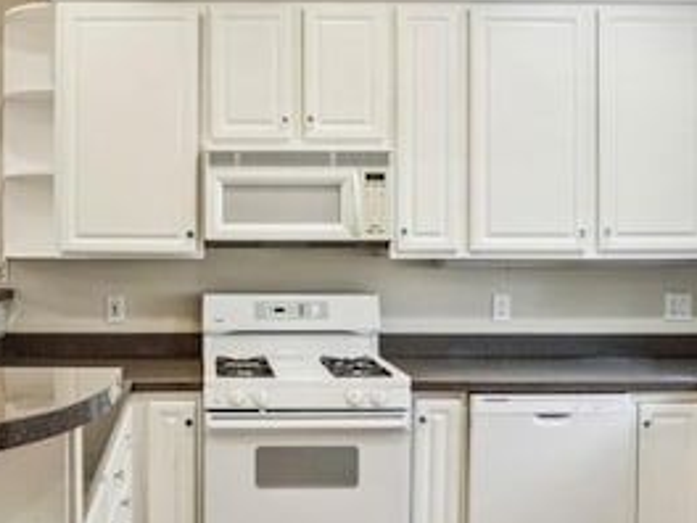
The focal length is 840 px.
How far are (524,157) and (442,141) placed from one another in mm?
342

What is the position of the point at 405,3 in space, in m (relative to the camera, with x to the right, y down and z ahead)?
(0.22, -1.05, 3.47)

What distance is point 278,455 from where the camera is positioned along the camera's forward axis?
123 inches

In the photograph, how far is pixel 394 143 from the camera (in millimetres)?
3492

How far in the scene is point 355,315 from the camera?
368 cm

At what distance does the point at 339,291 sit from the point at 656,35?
5.51 ft

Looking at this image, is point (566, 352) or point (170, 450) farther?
point (566, 352)

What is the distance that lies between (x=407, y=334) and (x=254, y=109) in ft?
4.02

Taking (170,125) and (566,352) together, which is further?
(566,352)

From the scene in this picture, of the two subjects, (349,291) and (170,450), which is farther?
(349,291)

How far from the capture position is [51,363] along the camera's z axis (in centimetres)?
351

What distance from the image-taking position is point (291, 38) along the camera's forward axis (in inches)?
134

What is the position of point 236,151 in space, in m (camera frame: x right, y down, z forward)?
(-0.46, -0.45, 3.38)

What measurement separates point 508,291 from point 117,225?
1773 mm

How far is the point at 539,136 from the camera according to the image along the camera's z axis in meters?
3.58

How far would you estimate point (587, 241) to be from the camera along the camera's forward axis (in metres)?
3.64

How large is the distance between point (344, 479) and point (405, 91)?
155 cm

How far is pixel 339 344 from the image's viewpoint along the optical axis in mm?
3673

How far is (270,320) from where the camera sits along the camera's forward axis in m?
3.62

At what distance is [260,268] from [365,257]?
1.56 ft

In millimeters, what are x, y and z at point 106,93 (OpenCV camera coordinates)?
(-983, -680, 3307)
